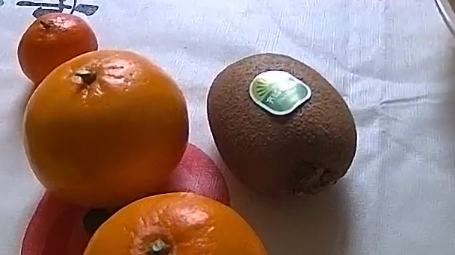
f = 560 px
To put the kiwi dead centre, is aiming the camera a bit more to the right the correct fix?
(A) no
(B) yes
B

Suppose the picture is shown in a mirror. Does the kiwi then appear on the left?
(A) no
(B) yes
B

